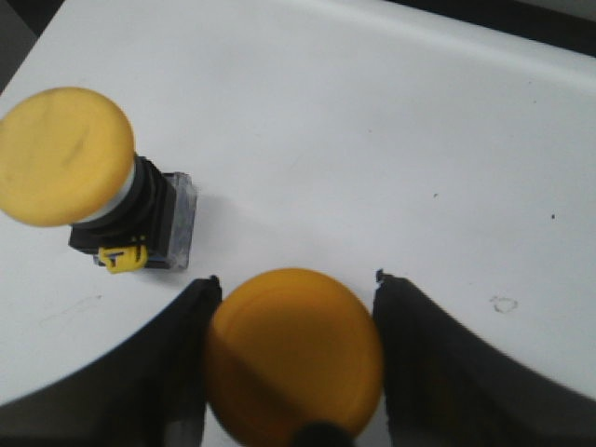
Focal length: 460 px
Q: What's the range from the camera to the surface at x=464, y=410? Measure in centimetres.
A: Approx. 7.4 centimetres.
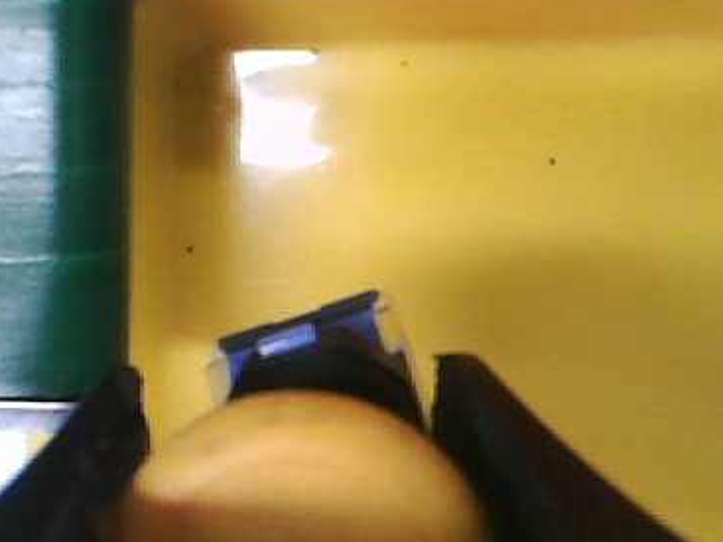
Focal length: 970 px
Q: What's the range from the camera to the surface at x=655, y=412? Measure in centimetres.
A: Approx. 23.8 centimetres.
